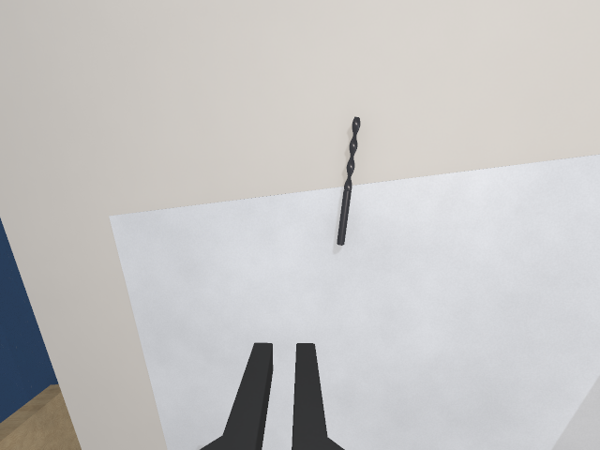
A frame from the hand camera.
| range to the point at (422, 277) | 163 millimetres |
| the point at (151, 325) observed depth | 194 millimetres |
| the point at (439, 347) range from camera | 169 millimetres |
| the point at (110, 105) to the point at (98, 52) dist | 25 millimetres |
| the point at (110, 105) distance to camera | 171 millimetres |
| the point at (231, 247) depth value | 176 millimetres |
| sensor-to-point at (98, 52) distance | 166 millimetres |
| measured distance the point at (151, 325) to the point at (422, 277) | 151 millimetres |
